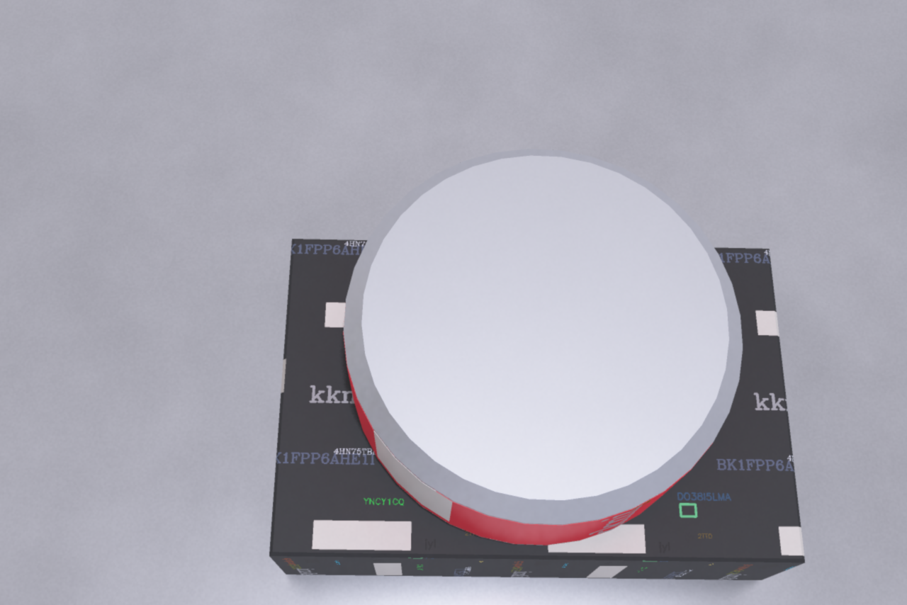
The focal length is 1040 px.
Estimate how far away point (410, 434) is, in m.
0.208
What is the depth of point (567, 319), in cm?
21.9
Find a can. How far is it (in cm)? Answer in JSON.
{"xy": [540, 345], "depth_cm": 21.6}
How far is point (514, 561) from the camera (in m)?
0.239
